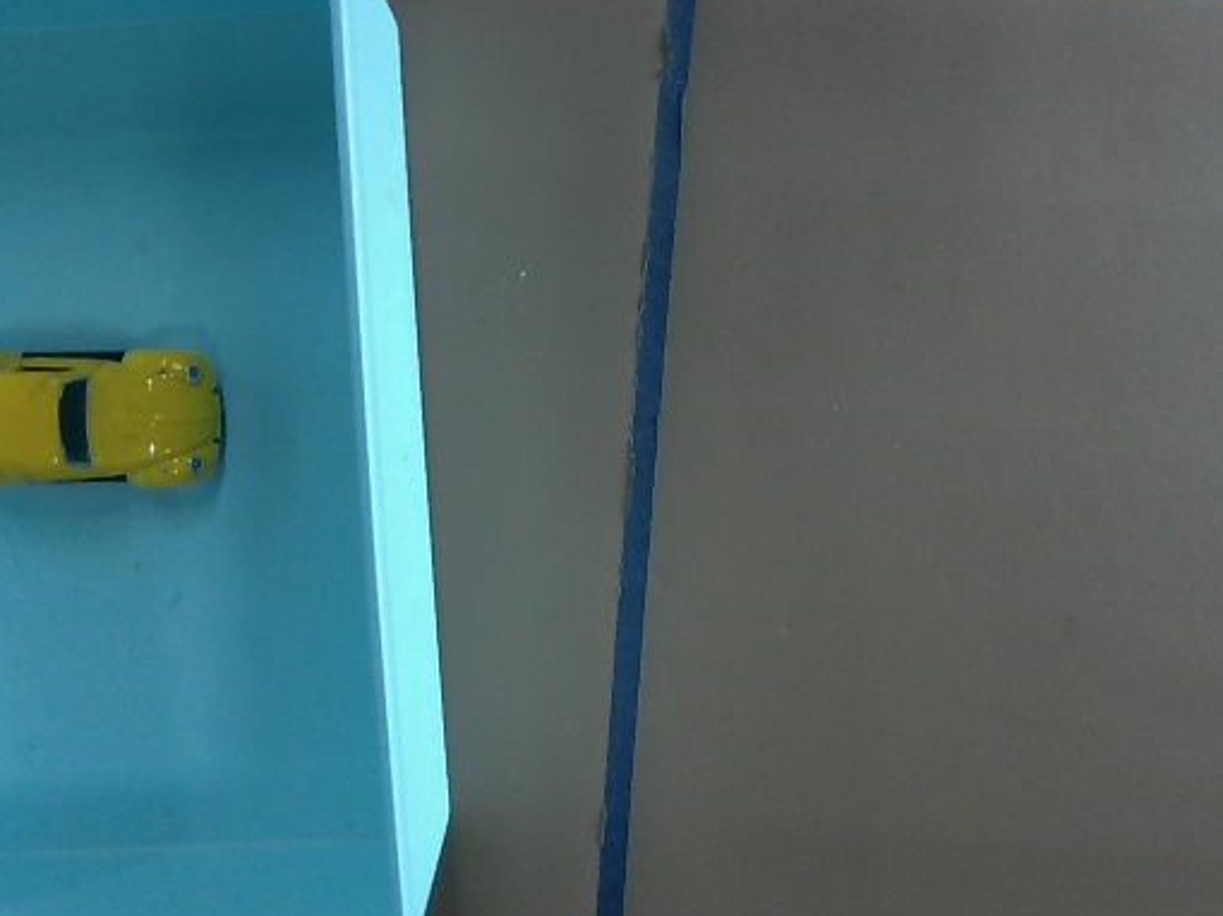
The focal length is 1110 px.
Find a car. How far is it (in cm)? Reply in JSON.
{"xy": [39, 416], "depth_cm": 38.1}
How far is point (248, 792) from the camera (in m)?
0.42
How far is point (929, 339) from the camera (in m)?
0.40
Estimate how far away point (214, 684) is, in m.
0.41
